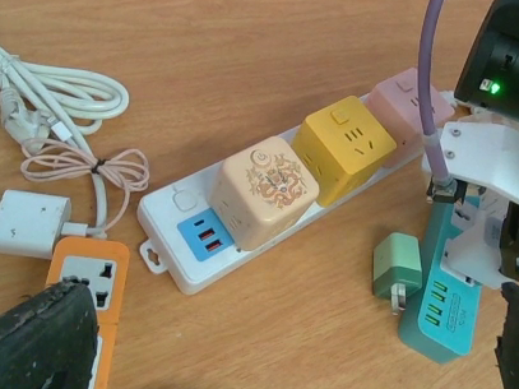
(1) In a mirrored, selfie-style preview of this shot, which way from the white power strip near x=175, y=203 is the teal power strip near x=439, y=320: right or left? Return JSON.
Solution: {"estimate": "left"}
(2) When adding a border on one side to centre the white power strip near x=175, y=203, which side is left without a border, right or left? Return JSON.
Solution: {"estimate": "right"}
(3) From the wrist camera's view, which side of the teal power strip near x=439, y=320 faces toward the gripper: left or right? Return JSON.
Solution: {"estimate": "left"}
